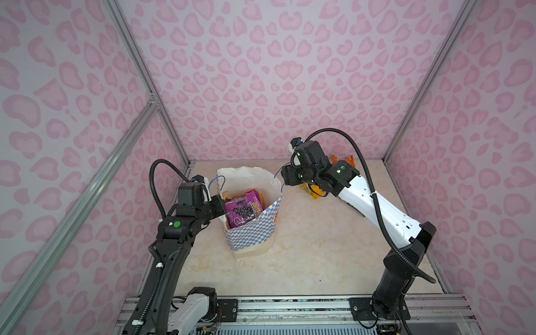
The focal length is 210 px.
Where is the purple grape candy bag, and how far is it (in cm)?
(238, 211), 79.6 cm
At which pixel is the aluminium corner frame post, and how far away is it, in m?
(130, 40), 0.757 m
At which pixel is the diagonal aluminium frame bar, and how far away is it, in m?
(65, 225), 0.535 m
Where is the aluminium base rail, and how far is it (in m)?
(256, 311), 0.760 m
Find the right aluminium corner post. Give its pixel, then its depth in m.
(469, 6), 0.700 m
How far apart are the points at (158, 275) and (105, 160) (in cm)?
48.8
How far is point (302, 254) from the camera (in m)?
0.88
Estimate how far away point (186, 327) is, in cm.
51.5
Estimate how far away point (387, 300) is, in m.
0.62
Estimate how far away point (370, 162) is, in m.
1.23
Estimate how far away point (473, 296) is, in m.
0.75
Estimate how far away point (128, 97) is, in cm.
79.5
